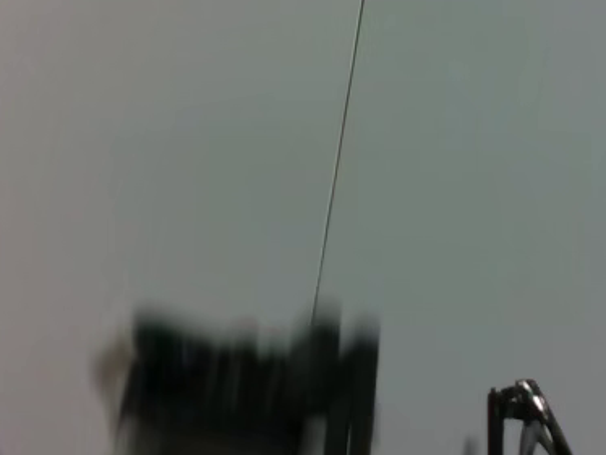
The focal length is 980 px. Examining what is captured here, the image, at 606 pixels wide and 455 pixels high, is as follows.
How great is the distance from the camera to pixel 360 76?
0.803m

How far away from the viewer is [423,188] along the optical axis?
799mm

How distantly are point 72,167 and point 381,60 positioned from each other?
260 mm

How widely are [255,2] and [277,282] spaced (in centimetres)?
22.8

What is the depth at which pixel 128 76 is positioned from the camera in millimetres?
782

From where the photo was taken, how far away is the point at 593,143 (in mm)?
820

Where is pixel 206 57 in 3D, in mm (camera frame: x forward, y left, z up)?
(790, 76, 136)

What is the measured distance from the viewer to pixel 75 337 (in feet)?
2.493

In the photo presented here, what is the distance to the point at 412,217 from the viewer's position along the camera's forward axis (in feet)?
2.610

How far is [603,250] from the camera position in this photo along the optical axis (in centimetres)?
81.2

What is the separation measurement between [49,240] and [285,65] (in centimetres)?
22.8

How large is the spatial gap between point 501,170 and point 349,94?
14.3cm

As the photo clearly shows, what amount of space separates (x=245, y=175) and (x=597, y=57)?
32.1cm

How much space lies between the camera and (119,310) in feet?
2.510

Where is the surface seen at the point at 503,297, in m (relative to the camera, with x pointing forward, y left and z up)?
(0.798, -0.164, -0.058)

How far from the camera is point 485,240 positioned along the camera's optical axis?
801 millimetres

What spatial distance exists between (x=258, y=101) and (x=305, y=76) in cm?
4.4

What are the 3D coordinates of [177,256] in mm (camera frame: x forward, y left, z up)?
(773, 96, -22)
